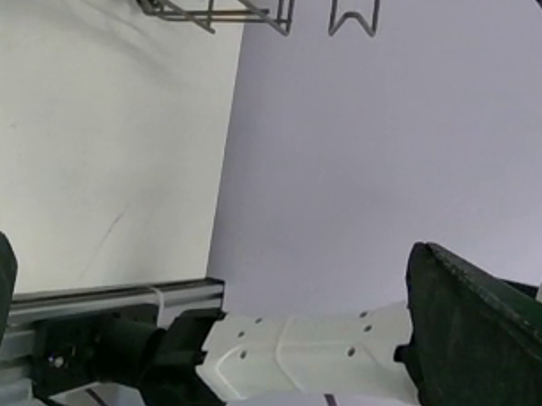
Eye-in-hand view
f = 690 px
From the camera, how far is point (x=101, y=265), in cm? 68.3
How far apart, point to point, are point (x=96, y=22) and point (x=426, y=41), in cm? 43.8
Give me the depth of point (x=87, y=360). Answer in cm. 65.1
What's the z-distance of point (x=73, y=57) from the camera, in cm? 59.2
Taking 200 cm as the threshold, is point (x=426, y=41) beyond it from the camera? no
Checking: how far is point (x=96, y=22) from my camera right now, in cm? 61.3
